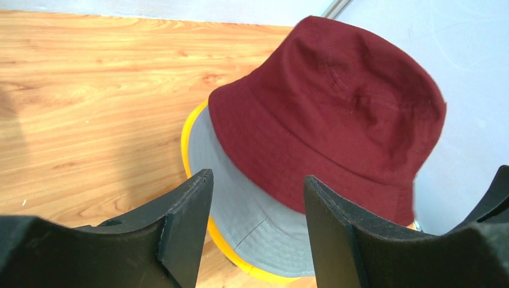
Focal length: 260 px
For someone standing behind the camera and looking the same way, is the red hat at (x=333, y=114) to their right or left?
Right
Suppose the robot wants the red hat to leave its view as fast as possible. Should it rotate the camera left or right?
Left
